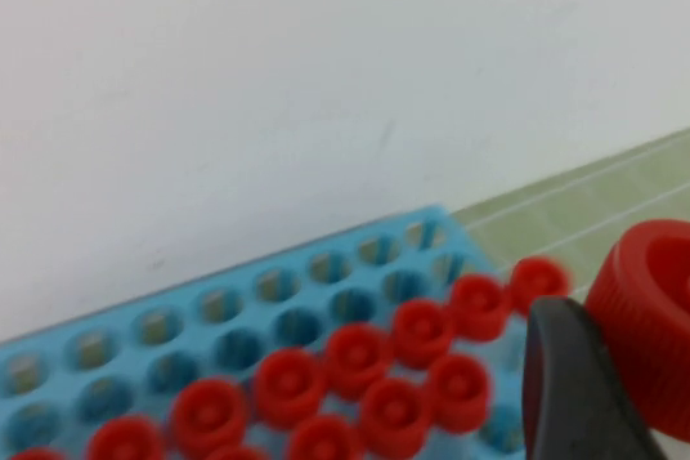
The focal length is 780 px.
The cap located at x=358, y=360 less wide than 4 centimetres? yes
